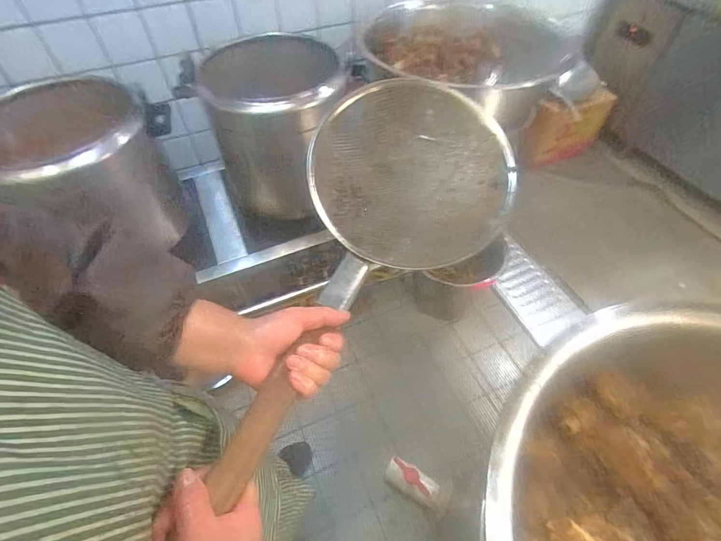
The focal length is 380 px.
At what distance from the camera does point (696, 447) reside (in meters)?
0.608

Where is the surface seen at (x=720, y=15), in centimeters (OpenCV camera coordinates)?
(153.3, -108.3, 160.4)

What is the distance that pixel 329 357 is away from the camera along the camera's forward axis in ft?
1.287

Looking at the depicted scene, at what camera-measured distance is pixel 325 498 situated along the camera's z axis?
3.929 ft

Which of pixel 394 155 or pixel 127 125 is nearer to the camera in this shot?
pixel 394 155

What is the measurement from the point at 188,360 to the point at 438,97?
48.8 cm

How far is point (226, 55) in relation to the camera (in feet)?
4.374

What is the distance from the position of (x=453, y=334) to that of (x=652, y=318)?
3.040 feet

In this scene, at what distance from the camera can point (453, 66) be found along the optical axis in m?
1.442

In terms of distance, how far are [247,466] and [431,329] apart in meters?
1.277

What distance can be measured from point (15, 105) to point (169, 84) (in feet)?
1.528

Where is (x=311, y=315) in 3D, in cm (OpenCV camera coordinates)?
(-5.2, 4.8, 40.0)

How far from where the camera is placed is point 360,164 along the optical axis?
602 mm

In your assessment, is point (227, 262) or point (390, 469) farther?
point (227, 262)

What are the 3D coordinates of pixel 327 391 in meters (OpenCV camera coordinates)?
(-0.117, 0.434, 1.353)

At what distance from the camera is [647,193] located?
1978mm

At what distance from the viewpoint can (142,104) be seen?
1072 mm

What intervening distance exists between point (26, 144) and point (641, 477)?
1.636 meters

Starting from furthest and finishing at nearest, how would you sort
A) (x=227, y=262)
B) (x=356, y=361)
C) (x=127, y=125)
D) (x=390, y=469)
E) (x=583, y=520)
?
(x=356, y=361) > (x=227, y=262) > (x=390, y=469) > (x=127, y=125) > (x=583, y=520)

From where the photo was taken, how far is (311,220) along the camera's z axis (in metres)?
1.418

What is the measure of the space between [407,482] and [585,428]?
2.087ft

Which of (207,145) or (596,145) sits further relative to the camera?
(596,145)

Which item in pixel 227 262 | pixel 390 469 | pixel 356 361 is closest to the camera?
pixel 390 469
